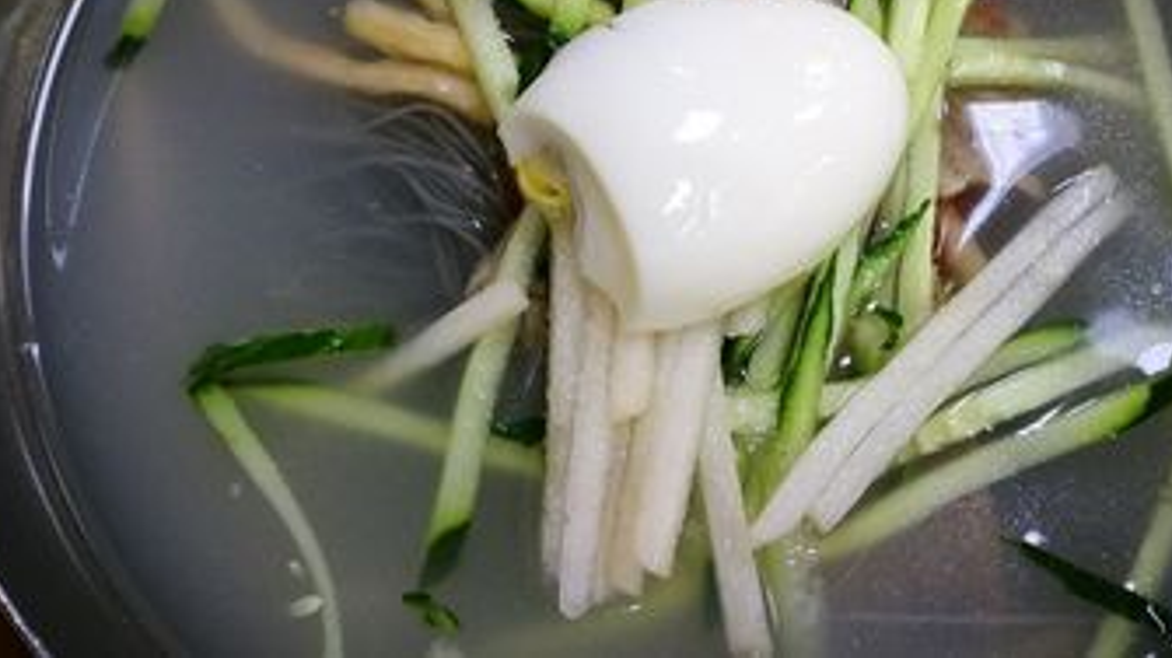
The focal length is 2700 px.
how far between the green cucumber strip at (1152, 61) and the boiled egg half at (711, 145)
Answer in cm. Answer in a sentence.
distance from the green cucumber strip at (1152, 61) to the boiled egg half at (711, 145) is roughly 7 cm
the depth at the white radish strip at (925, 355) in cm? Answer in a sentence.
The white radish strip at (925, 355) is at a depth of 36 cm.
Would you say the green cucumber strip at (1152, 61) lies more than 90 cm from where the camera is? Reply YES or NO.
NO
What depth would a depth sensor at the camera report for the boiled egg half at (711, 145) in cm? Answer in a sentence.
Seen from the camera, the boiled egg half at (711, 145) lies at a depth of 35 cm.
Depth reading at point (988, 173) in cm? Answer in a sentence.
From the viewpoint of this photo, point (988, 173) is 38 cm away.
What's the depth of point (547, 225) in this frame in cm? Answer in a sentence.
As far as I can tell, point (547, 225) is 36 cm from the camera.
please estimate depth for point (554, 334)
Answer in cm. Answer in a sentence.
The camera sees point (554, 334) at a depth of 35 cm.
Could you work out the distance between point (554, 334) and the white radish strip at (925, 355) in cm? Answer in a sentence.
The 3D distance between point (554, 334) and the white radish strip at (925, 355) comes to 5 cm.
